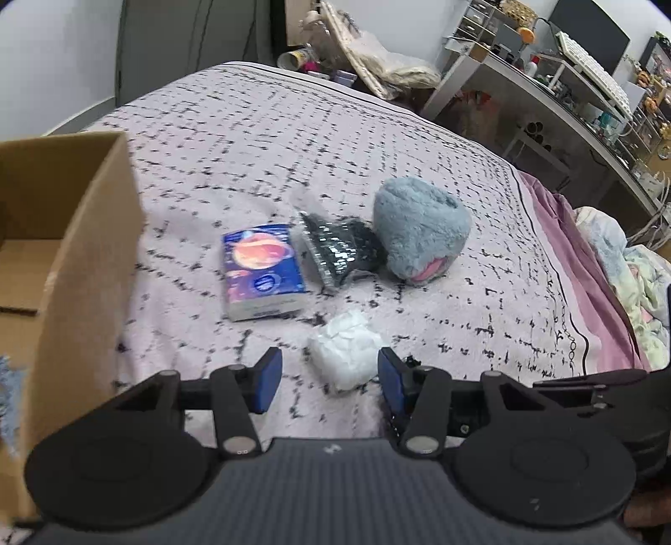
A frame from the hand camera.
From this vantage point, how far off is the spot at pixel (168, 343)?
0.177 m
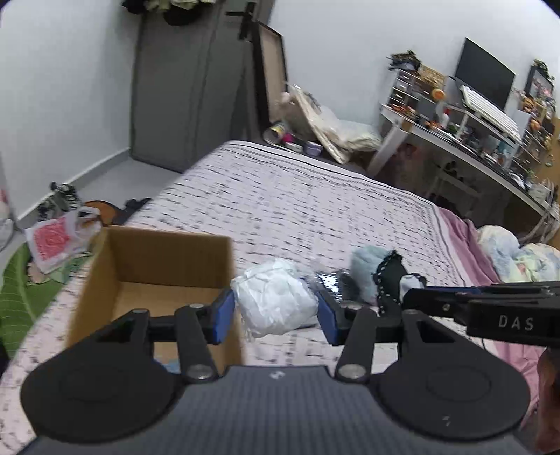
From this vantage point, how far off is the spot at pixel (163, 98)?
1.261 m
